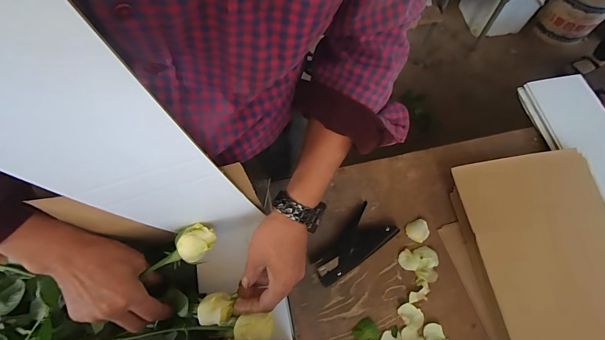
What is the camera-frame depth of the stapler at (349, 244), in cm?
52.1
